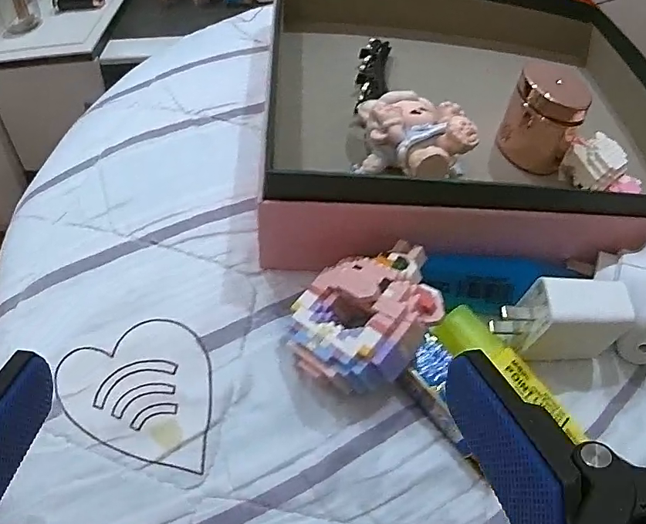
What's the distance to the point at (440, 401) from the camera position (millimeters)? 177
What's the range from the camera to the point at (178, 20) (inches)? 36.7
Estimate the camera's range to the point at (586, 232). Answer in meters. 0.203
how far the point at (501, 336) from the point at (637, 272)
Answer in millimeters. 78
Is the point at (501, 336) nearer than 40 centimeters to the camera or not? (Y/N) Y
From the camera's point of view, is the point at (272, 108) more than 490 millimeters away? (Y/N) N
